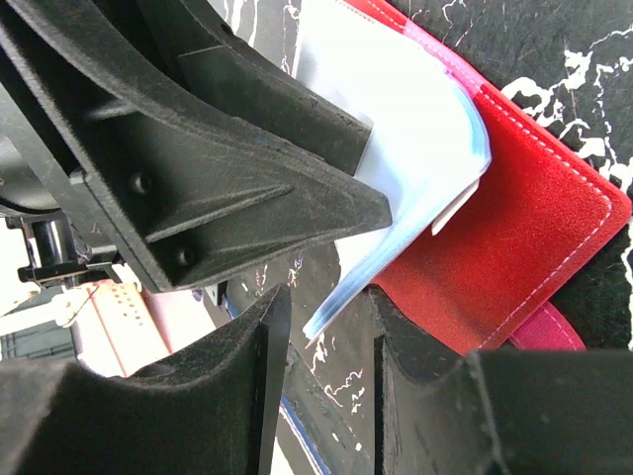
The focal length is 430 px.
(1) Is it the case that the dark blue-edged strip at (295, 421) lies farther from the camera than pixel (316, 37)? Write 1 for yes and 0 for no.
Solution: 1
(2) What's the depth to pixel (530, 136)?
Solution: I'd say 12.2 cm.
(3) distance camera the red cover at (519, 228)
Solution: 13.0 cm, roughly.
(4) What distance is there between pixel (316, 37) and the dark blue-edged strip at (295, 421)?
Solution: The distance is about 26.9 cm.
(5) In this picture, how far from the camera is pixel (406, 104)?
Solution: Roughly 15.4 cm.
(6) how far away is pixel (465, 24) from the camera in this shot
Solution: About 13.7 cm from the camera.
